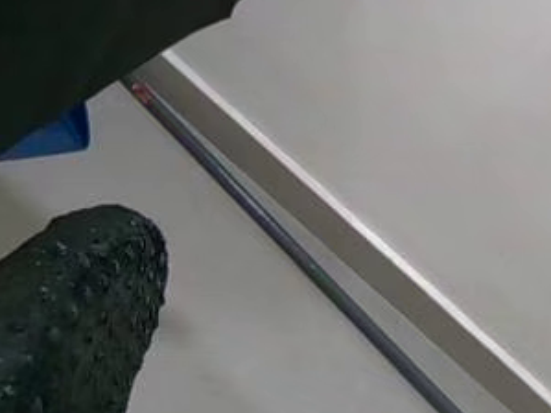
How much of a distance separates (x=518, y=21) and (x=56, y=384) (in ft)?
2.666

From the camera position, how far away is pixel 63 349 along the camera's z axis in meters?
0.073

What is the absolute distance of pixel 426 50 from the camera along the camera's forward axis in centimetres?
86.1

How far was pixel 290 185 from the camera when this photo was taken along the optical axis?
41.61 inches

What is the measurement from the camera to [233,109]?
1046 mm

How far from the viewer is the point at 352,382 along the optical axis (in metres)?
0.970

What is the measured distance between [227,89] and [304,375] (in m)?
0.397

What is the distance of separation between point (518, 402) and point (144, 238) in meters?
1.076

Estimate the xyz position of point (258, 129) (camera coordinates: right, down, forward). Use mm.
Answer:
(-22, -108, 1044)

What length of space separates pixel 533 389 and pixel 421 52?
1.694ft

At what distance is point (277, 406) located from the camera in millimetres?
906

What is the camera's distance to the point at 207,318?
92.3 centimetres

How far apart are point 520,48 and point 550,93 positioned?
0.062 m

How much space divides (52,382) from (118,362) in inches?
0.69

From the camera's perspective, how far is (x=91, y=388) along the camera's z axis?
0.261ft

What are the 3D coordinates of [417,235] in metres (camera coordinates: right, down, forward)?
(0.194, 0.038, 1.008)

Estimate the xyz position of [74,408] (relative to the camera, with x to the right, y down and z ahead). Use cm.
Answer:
(-1.9, 1.9, 7.5)

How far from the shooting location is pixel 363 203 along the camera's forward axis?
1.023 meters
